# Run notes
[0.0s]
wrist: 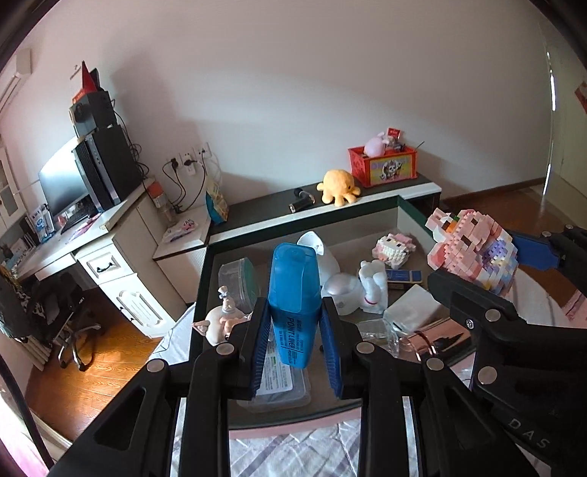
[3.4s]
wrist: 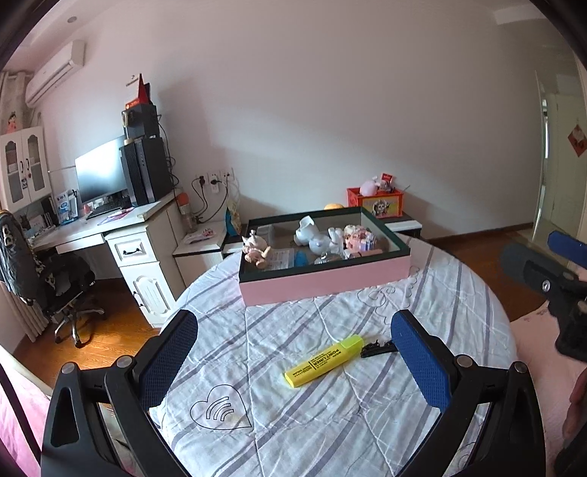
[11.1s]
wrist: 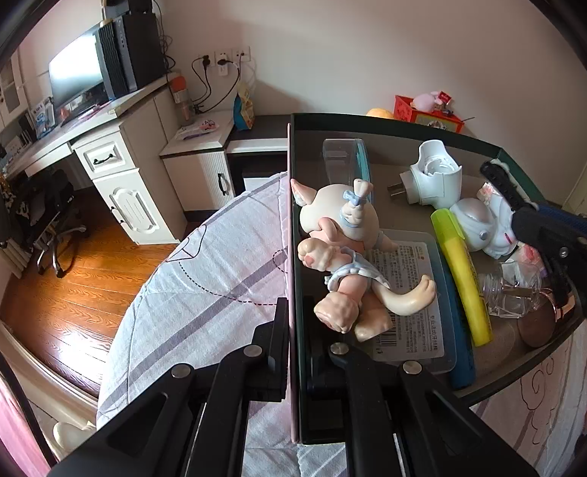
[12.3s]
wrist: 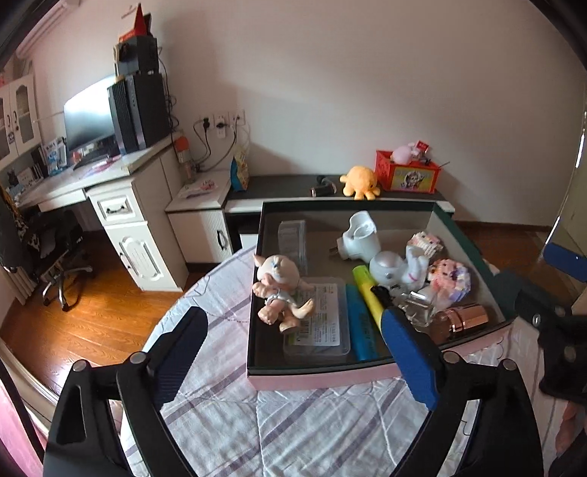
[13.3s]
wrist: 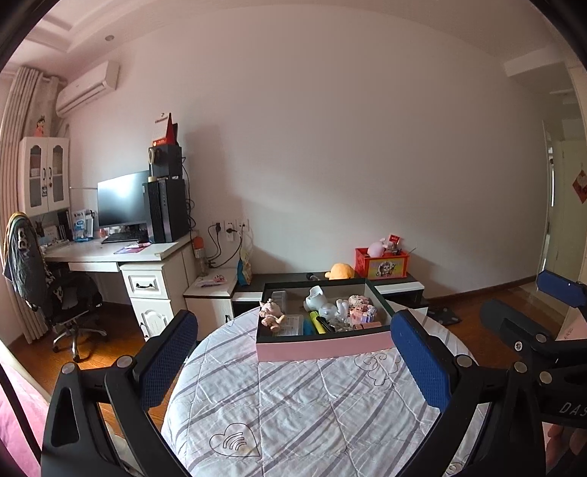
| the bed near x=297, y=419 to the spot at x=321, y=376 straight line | 9.8 cm |
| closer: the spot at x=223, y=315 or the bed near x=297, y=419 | the bed near x=297, y=419 |
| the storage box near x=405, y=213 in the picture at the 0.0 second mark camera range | 28.9 cm |
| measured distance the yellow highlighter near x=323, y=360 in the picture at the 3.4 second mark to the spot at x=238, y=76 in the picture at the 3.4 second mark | 149.0 cm |
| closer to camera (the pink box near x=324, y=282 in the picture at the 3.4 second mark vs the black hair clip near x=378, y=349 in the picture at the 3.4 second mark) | the black hair clip |
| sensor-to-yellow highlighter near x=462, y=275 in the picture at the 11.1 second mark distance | 11.5 cm |
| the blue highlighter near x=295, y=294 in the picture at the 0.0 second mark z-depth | 9.4 cm |
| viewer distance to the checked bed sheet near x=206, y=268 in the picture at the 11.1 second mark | 15.5 cm |
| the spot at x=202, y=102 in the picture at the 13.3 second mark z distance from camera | 132.6 cm |
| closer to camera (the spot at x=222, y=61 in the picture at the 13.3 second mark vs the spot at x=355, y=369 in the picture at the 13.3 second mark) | the spot at x=355, y=369 in the picture at the 13.3 second mark |
